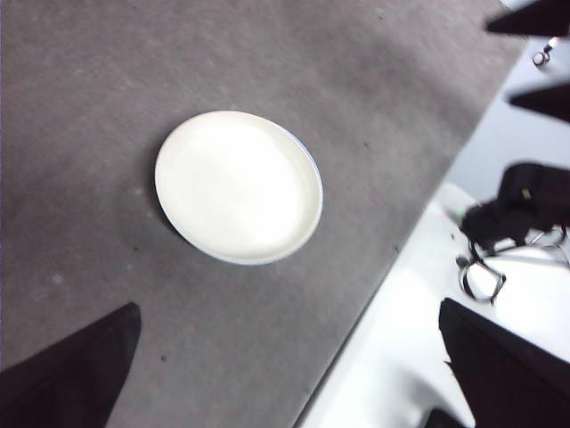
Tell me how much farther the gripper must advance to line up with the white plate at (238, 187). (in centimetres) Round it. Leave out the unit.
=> 38
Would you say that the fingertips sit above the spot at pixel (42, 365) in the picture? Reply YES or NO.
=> YES
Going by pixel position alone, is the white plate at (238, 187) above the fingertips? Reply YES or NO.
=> YES
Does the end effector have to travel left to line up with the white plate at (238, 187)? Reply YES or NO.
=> YES
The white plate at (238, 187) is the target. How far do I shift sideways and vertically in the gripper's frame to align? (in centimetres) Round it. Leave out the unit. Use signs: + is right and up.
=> [-7, -7]
